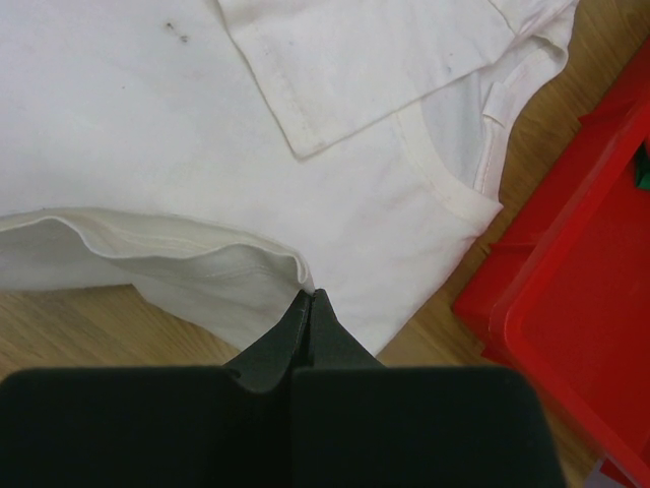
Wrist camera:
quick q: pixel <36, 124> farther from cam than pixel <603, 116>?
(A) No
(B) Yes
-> A
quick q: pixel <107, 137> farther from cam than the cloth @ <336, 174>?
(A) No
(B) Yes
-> A
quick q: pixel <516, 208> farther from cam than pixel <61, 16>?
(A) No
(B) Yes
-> B
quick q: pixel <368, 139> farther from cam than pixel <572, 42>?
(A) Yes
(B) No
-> B
